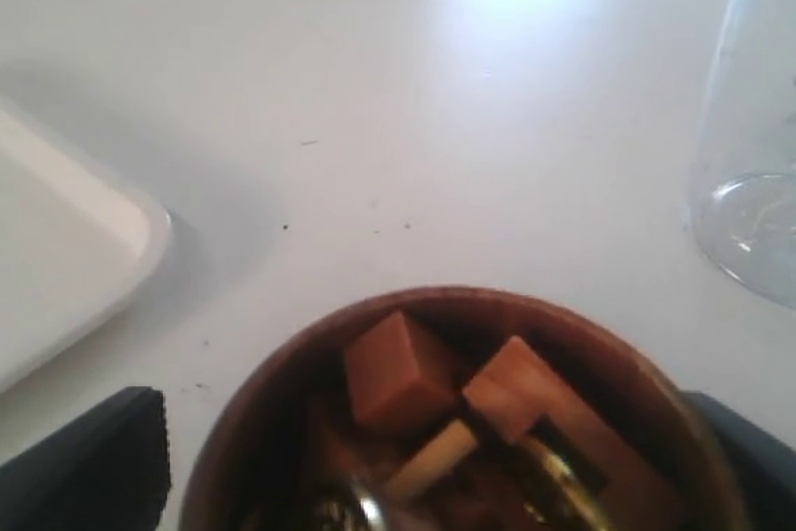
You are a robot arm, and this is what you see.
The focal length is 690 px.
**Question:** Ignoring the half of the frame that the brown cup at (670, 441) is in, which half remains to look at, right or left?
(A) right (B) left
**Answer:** B

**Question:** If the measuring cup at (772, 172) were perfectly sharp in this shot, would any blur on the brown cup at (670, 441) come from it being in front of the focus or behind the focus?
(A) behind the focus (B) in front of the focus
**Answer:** B

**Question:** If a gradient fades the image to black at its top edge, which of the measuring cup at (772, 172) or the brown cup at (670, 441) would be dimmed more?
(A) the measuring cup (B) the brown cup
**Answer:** A

